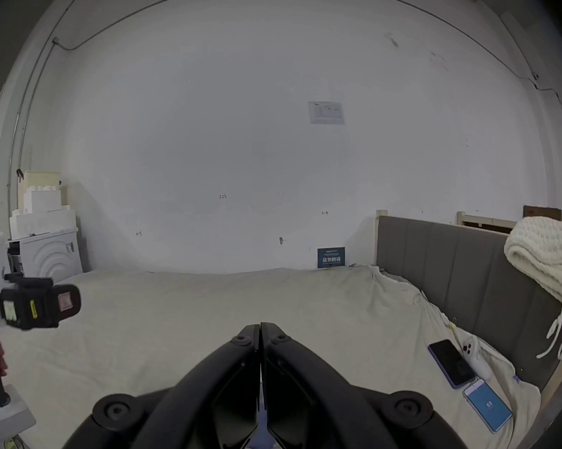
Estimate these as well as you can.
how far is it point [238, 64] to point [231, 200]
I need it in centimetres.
96.0 centimeters
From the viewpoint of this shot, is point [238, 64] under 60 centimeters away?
No
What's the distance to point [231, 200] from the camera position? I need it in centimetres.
119.8 centimeters
